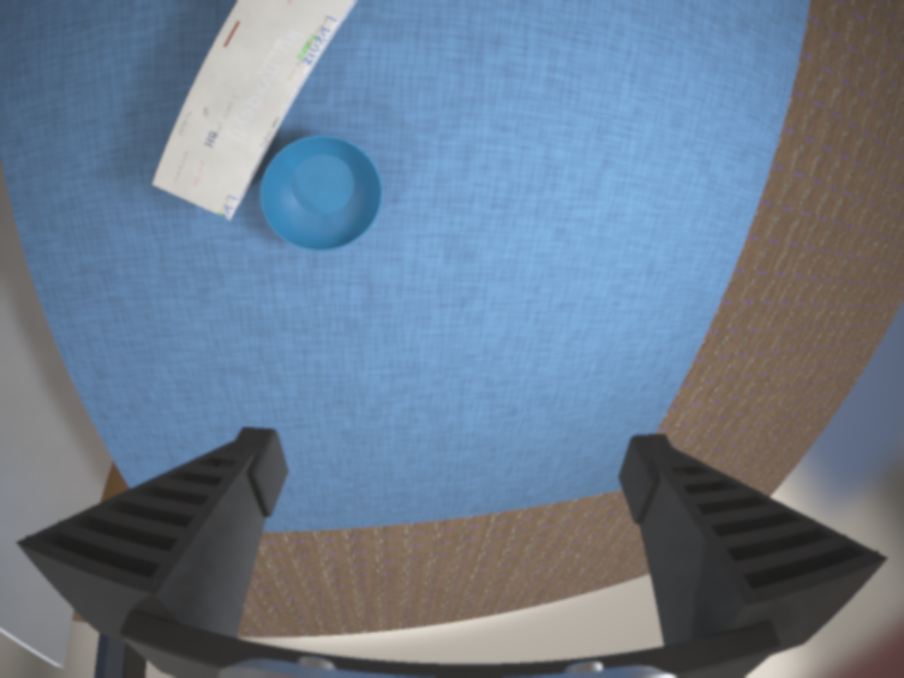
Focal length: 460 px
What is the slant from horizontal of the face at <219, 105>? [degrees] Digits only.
0
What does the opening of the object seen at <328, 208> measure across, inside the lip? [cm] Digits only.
11.7
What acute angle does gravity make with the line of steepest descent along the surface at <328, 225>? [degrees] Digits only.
49
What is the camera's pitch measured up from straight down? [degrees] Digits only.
39
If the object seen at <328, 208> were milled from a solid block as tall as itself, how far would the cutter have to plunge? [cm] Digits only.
3.5
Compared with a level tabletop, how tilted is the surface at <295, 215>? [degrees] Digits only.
40
